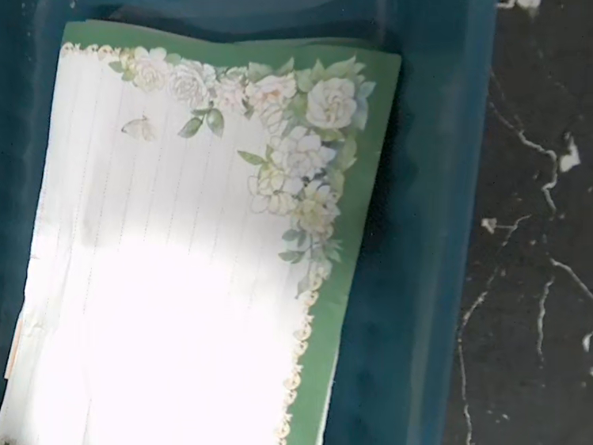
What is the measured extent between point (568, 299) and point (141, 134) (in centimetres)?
15.4

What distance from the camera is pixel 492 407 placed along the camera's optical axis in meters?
0.210

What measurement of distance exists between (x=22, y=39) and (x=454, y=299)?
17.5 centimetres

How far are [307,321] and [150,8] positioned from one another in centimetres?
12.6

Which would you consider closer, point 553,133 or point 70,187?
point 70,187

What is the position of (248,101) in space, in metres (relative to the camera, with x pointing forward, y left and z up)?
(0.198, 0.019, 0.040)

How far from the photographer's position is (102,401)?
0.190 m

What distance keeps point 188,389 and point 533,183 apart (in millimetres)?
134

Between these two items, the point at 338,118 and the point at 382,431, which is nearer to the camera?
the point at 382,431

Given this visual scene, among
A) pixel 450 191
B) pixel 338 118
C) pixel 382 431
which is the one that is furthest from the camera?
pixel 338 118

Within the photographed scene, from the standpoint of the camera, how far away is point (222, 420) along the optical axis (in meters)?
0.188

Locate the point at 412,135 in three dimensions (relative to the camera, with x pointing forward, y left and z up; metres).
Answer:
(0.182, -0.032, 0.024)

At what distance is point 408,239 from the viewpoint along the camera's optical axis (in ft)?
0.572

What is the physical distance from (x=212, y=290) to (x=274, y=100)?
6.6cm

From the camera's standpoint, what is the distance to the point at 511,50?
0.215m

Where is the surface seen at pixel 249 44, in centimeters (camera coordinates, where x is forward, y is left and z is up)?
(20.0, 1.9, 5.9)

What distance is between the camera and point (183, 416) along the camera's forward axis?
0.189 metres

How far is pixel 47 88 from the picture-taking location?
0.205 m

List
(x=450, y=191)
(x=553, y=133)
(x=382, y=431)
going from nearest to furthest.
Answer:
(x=450, y=191) < (x=382, y=431) < (x=553, y=133)

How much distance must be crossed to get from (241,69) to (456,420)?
139 mm

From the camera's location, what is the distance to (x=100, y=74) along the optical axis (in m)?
0.192

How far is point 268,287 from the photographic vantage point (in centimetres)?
19.1

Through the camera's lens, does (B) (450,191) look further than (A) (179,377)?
No
